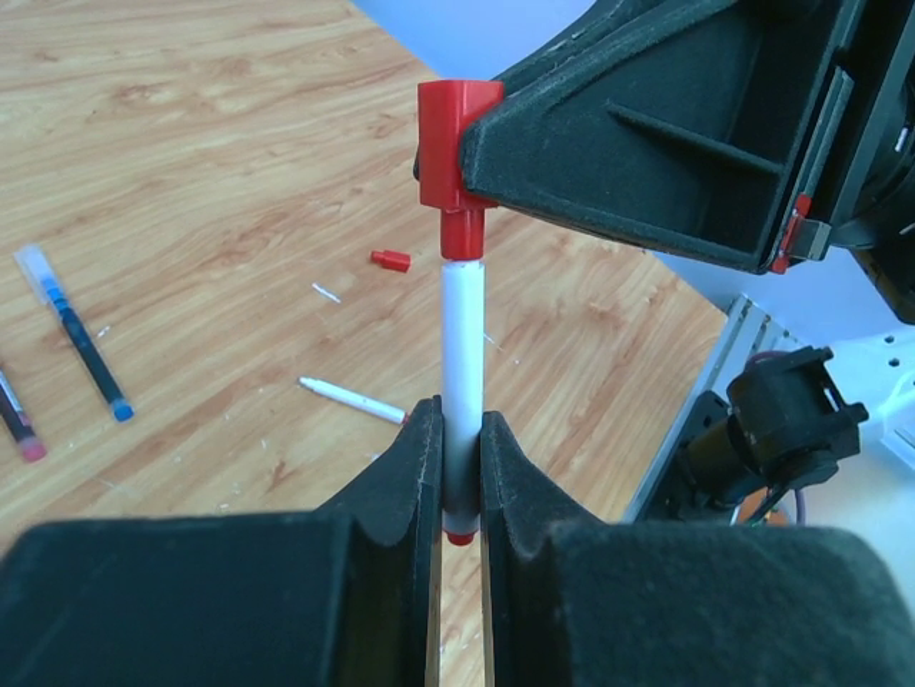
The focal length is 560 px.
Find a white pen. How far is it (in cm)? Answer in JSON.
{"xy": [322, 387], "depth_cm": 39.5}
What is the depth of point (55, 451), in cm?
31.1
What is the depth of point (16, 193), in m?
0.391
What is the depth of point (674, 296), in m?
0.648
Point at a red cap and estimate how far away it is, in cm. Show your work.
Location: (452, 106)
Opposite edges: (461, 80), (461, 259)
Apparent size = 259 - 80 = 179 px
Physical size ≈ 3.3 cm
Distance from the camera = focal length × physical size / apparent size = 560 × 3.3 / 179 = 10.3 cm
